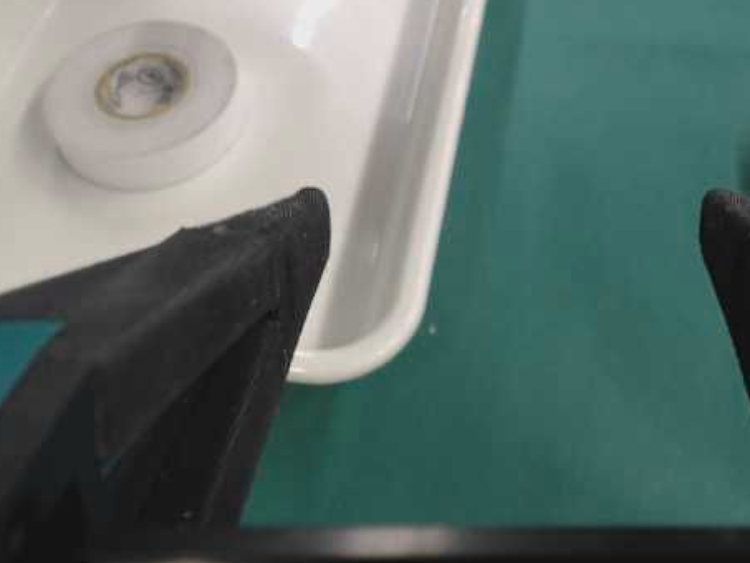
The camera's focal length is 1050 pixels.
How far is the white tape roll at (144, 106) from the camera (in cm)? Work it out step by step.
Real size ≈ 7.5 cm
Opposite edges: (51, 133), (239, 79)
Apparent size = sqrt((239 - 51)^2 + (133 - 79)^2) = 196 px
Distance from the camera = focal length * real size / apparent size = 1050 * 7.5 / 196 = 40.2 cm
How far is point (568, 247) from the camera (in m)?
0.409
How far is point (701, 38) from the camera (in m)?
0.482
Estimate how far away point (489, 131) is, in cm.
44.5
